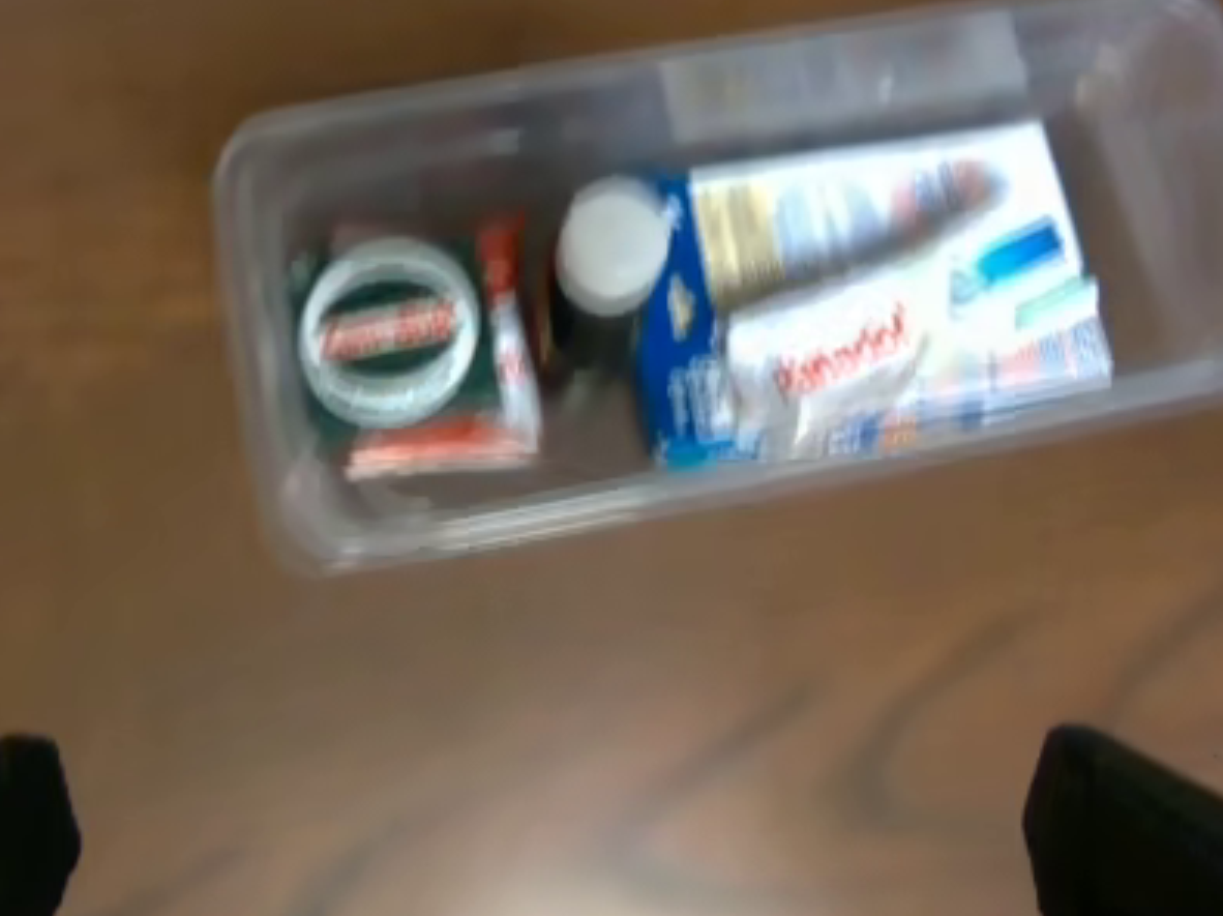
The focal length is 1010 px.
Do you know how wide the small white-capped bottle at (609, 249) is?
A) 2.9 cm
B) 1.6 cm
A) 2.9 cm
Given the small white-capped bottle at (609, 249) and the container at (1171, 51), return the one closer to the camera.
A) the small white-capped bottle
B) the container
A) the small white-capped bottle
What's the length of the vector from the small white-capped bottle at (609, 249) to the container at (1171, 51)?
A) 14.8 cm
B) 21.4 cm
B) 21.4 cm
